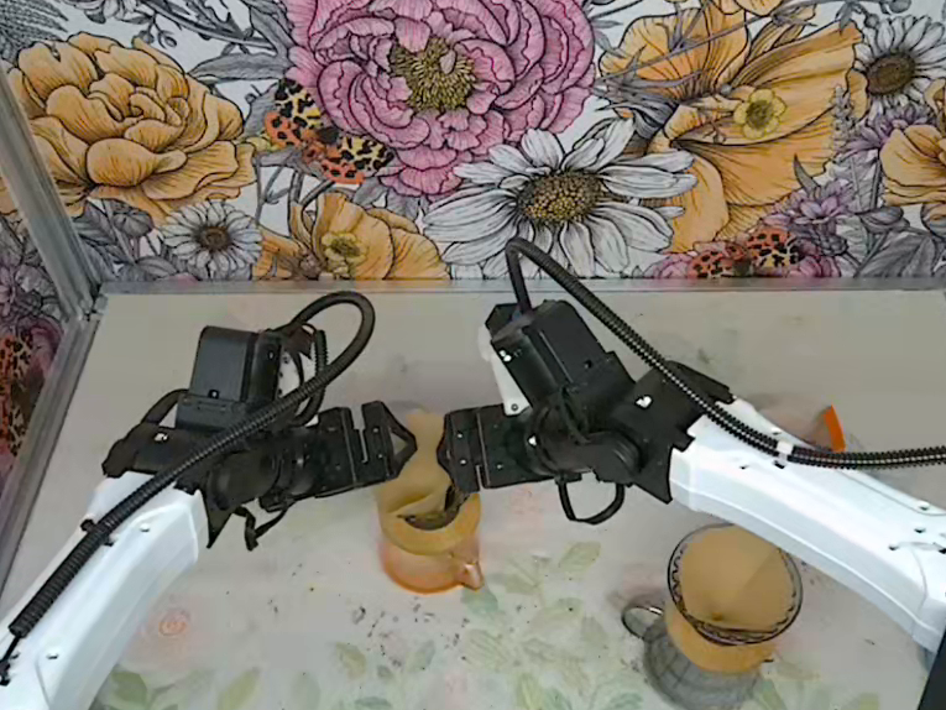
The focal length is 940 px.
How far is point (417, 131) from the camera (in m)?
1.109
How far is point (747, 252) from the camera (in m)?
1.263
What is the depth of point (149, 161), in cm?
114.0
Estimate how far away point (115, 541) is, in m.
0.530
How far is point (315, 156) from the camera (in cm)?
113.8
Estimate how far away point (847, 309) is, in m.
1.248
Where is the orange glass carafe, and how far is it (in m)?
(423, 573), 0.973 m
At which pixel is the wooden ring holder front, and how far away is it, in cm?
(693, 648), 80.8 cm
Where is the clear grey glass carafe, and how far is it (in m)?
(642, 609), 0.869 m
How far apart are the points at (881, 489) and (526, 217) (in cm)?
75.2
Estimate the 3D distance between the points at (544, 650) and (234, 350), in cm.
45.5
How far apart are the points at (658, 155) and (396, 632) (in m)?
0.635
